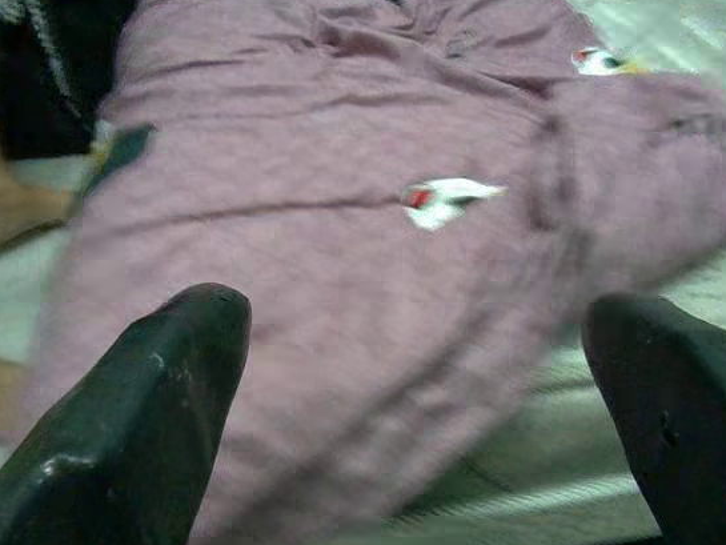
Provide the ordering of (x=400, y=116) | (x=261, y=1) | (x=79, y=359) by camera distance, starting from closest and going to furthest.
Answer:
(x=79, y=359) < (x=400, y=116) < (x=261, y=1)

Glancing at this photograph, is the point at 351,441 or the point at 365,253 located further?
the point at 365,253

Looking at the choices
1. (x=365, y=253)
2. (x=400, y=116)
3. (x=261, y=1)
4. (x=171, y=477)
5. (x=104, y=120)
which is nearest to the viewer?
(x=171, y=477)

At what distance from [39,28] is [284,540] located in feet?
3.272

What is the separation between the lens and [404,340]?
233 mm

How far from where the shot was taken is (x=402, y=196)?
0.350 meters

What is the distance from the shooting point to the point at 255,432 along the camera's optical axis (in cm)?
22.1

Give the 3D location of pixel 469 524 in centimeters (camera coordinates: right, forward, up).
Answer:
(6.0, 29.8, -14.1)

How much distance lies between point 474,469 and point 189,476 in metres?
0.229

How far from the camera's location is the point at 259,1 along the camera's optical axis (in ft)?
1.980

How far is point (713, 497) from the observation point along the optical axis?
63 mm

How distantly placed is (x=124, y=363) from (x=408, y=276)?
0.658ft

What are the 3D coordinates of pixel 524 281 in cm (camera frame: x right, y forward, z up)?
(7.2, 24.1, -0.4)

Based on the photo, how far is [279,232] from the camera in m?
0.320

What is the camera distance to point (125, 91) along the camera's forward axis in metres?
0.492

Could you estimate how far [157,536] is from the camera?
68 mm

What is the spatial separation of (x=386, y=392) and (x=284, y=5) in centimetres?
50.3

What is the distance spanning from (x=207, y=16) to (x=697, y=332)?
2.031ft

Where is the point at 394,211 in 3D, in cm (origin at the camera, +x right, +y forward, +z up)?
(2.0, 33.8, 3.8)

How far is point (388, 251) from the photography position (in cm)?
30.9

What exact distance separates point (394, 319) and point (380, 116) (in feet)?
0.787

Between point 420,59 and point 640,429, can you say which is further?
point 420,59
